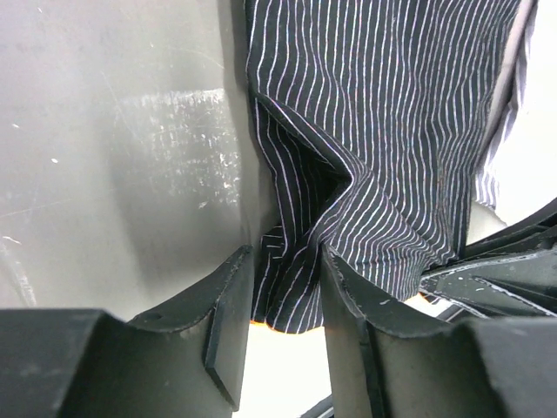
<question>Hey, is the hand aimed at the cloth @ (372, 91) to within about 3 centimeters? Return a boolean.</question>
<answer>False</answer>
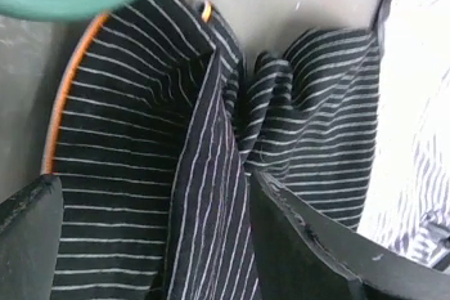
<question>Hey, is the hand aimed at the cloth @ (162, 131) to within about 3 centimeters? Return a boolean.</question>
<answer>True</answer>
